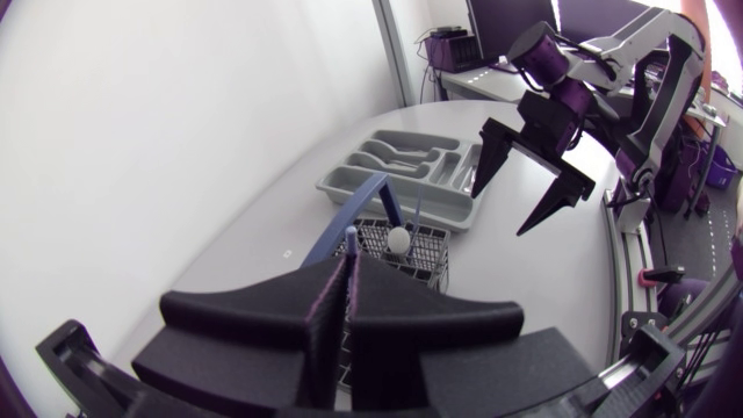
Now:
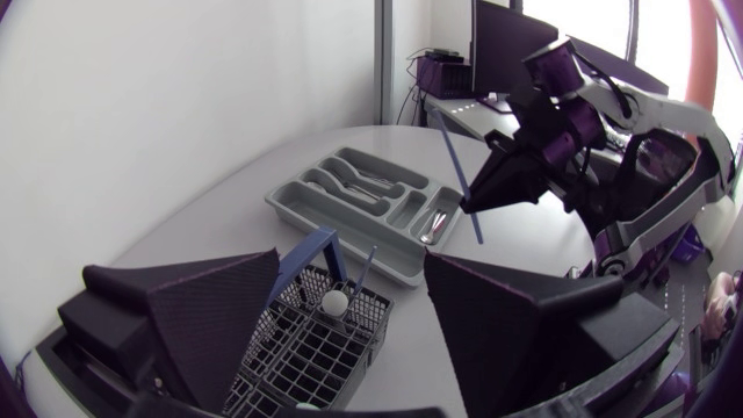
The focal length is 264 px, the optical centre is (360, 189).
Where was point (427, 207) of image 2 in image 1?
[463, 164]
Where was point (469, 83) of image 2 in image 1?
[477, 52]
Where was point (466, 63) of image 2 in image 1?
[469, 34]
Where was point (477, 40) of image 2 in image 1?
[474, 9]
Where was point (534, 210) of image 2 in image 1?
hidden
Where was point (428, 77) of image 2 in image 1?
[439, 55]
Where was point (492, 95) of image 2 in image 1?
[502, 59]
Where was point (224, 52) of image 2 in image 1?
[248, 69]
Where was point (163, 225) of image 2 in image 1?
[223, 234]
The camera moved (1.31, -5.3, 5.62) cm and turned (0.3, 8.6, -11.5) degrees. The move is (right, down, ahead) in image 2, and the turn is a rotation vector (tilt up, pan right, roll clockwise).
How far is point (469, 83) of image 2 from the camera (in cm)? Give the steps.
Match in image 1: (477, 52)
Lens distortion: too large to triangulate
Depth: about 125.3 cm
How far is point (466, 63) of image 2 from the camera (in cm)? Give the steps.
Match in image 1: (469, 34)
Lens distortion: too large to triangulate
Depth: about 121.1 cm
